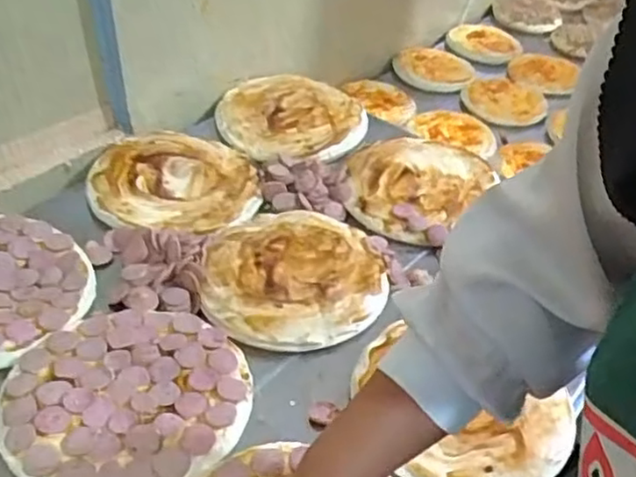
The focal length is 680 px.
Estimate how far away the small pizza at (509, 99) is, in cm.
120.7
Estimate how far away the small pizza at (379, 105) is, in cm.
114.8
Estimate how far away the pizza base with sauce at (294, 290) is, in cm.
71.7
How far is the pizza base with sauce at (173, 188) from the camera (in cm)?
80.3
